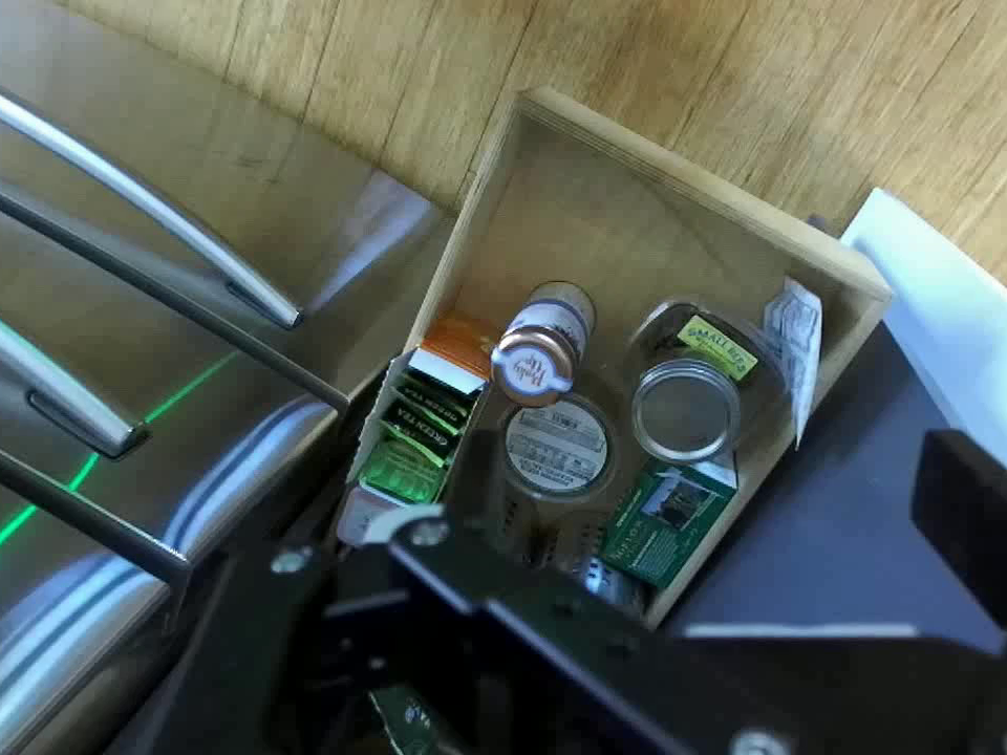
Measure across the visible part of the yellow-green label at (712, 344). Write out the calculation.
Real size ≈ 6.6 cm
Endpoints: (686, 325), (748, 370)
Size in the image = √((748 − 686)² + (370 − 325)²) = 77 px
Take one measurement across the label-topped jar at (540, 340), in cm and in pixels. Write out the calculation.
Real size ≈ 6.3 cm
Endpoints: (511, 322), (578, 363)
Size in the image = √((578 − 511)² + (363 − 322)²) = 79 px
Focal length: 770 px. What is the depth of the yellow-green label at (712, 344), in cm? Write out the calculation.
Distance from the camera = focal length × real size ÷ size in the image = 770 × 6.6 ÷ 77 = 66.0 cm
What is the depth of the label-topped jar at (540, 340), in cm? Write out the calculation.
Distance from the camera = focal length × real size ÷ size in the image = 770 × 6.3 ÷ 79 = 61.4 cm
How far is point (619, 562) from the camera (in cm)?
72.7
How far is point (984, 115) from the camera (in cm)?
107.6
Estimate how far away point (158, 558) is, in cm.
50.6
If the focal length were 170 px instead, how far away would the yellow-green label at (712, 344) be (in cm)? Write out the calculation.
Distance from the camera = focal length × real size ÷ size in the image = 170 × 6.6 ÷ 77 = 14.6 cm
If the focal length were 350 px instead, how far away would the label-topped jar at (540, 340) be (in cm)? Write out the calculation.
Distance from the camera = focal length × real size ÷ size in the image = 350 × 6.3 ÷ 79 = 27.9 cm
